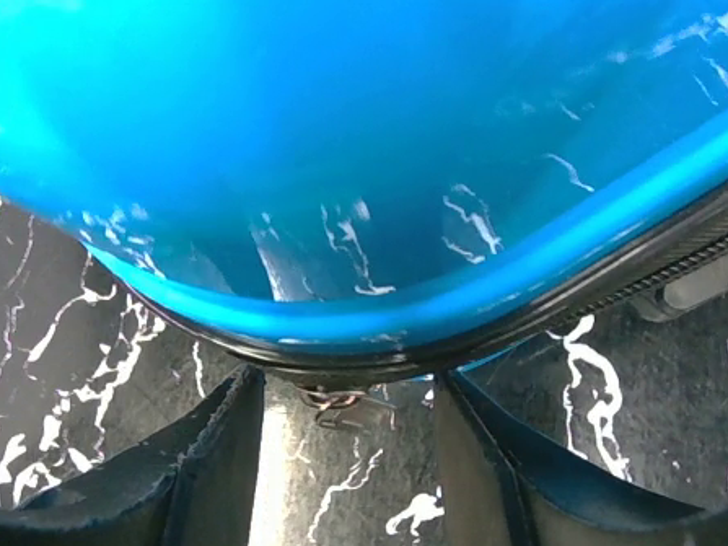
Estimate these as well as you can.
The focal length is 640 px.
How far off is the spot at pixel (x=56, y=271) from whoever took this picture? 28.6 cm.
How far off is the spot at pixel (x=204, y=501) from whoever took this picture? 8.9 cm.
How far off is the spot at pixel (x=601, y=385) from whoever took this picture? 22.8 cm.
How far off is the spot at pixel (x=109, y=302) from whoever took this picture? 27.6 cm.
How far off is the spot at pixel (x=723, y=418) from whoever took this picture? 21.7 cm.
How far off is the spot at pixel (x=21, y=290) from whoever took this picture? 28.7 cm.
